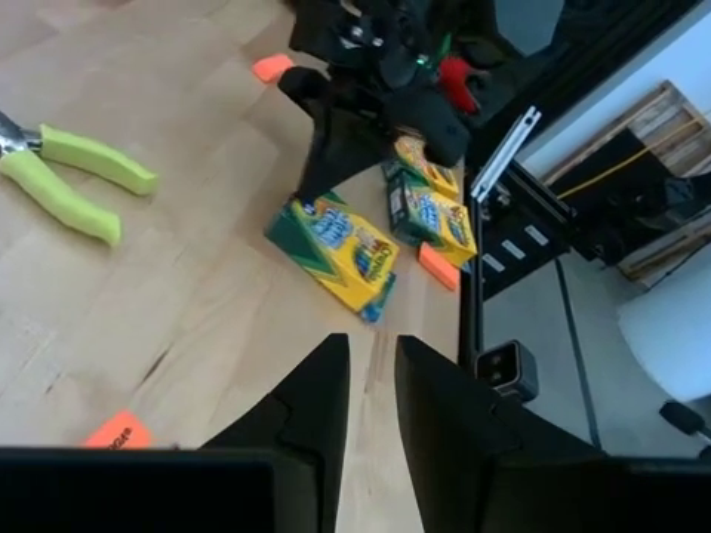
Operator: What's the range from the camera to the point at (588,332) (feet)? Roughly is fine.
Robot: approx. 10 ft
Operator: Between the pliers located at (33,144) and the point at (634,178), which is further from where the shot was taken?
Robot: the point at (634,178)
Operator: Which is the more distant of the point at (240,314) and the point at (270,496)?
Robot: the point at (240,314)
Operator: Camera distance of the point at (643,276) (feet)? Roughly is fine.
Robot: approx. 12 ft
Operator: Distance from camera to the point at (659,289): does it exceed 5 ft?
Robot: yes
